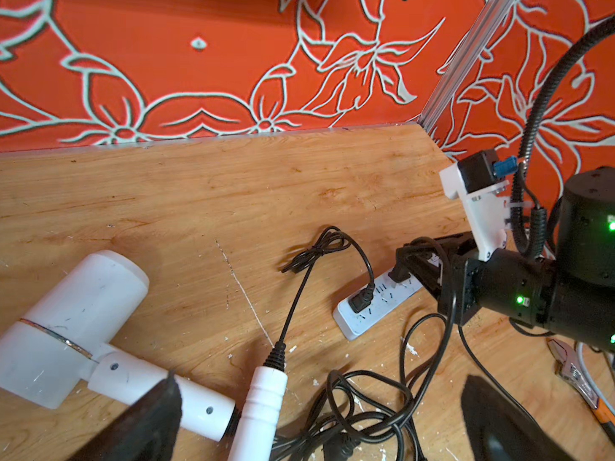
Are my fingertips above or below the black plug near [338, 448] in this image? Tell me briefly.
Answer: The fingertips appear above the black plug near [338, 448] in the image.
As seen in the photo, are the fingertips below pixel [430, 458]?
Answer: No.
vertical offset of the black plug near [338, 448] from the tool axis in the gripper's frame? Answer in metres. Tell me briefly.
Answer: It's 0.209 m down in the gripper's frame.
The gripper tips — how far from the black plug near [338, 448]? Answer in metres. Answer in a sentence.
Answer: The straight-line distance between the gripper tips and the black plug near [338, 448] is 0.229 m.
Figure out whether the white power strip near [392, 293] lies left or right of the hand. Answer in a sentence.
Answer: The lateral correction needed for the white power strip near [392, 293] is to the right.
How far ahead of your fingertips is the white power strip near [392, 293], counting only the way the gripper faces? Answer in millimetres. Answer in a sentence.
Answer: The approach depth from the fingertips to the white power strip near [392, 293] is about 249 mm.
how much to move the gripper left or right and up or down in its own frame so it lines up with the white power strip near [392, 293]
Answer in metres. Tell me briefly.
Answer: You'd move 0.100 m to the right and 0.158 m down.
